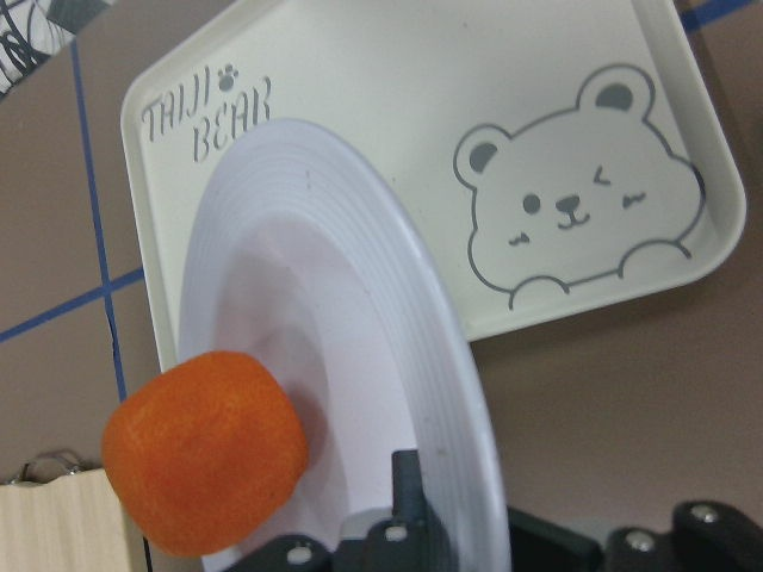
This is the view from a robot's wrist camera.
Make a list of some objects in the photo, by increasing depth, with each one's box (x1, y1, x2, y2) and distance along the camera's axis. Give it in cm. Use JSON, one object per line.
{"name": "orange plush toy", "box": [101, 352, 308, 557], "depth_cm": 19.1}
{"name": "white bear tray", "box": [122, 0, 745, 367], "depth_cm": 28.2}

